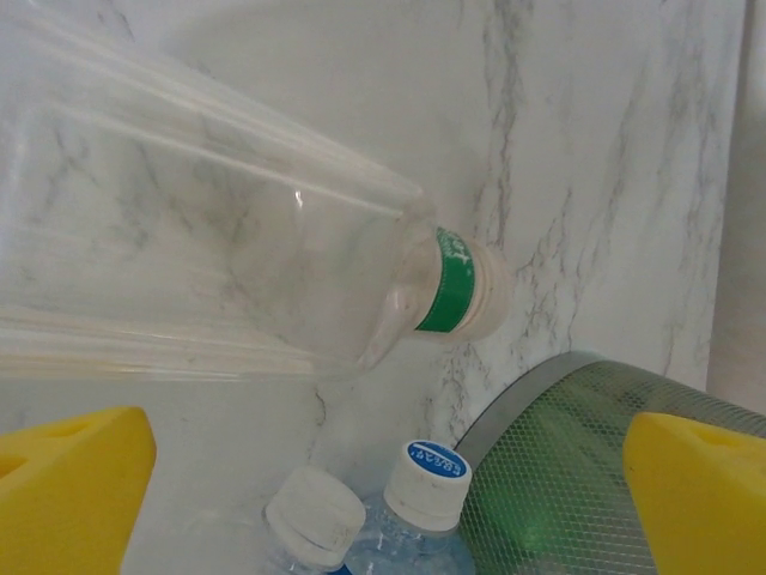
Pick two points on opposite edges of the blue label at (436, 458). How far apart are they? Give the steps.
Physical span ≈ 2.4 cm
Opposite edges: (409, 446), (465, 472)
Apparent span = √((465 - 409)² + (472 - 446)²) = 62 px
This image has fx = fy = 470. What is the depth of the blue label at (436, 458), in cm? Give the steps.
Depth = focal length × physical span / apparent span = 470 × 2.4 / 62 = 18.2 cm
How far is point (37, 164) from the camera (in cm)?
11.0
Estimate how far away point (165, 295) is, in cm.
13.6
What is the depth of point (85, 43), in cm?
10.9
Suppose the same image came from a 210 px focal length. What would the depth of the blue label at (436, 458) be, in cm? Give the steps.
Depth = focal length × physical span / apparent span = 210 × 2.4 / 62 = 8.1 cm
